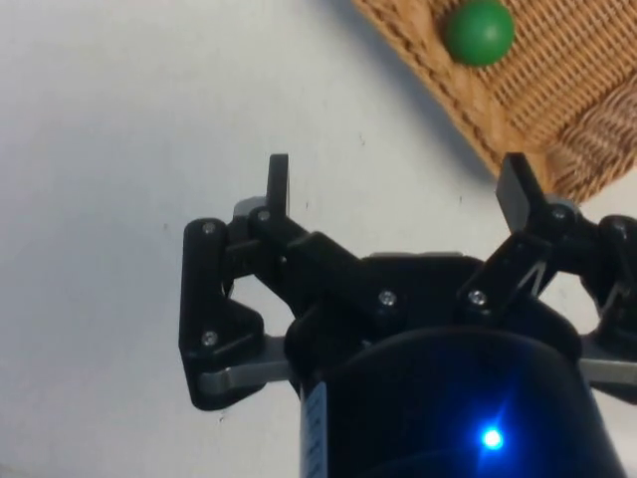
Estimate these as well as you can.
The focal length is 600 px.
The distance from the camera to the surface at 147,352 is 21.7 in.
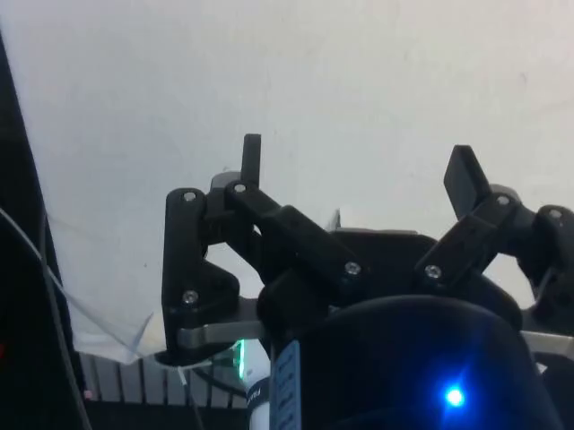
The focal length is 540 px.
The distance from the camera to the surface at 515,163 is 25.4 in.
